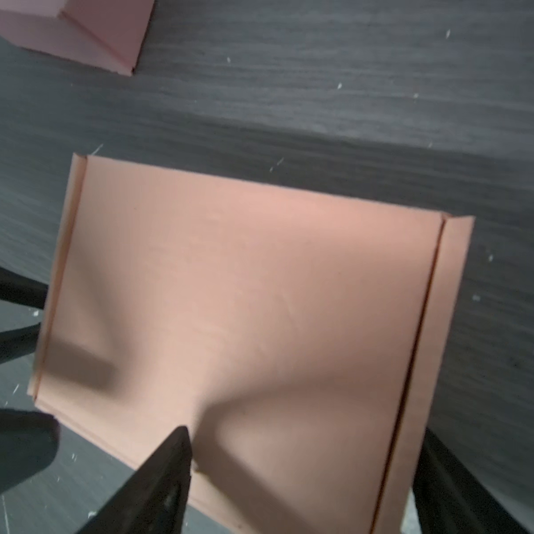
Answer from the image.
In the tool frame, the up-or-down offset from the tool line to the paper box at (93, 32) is 12.2 centimetres up.
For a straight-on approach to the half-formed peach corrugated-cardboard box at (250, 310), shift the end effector 1.4 centimetres to the left and 3.5 centimetres up.
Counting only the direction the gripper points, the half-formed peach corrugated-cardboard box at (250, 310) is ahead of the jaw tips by 1.6 centimetres.
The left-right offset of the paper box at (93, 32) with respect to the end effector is 10.8 centimetres to the left.
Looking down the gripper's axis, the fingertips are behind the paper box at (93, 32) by 13.5 centimetres.
